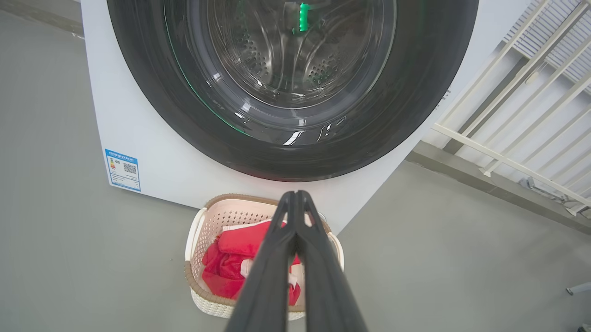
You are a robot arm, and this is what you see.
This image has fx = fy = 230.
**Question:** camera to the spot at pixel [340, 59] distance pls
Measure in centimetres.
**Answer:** 36.8 cm

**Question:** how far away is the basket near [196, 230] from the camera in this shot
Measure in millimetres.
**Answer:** 406 mm

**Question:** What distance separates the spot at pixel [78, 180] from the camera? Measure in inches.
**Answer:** 19.1 in

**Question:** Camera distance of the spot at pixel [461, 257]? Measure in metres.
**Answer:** 0.849 m

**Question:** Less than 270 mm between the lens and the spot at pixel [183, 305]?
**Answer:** nope

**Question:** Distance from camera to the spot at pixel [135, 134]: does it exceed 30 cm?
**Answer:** yep

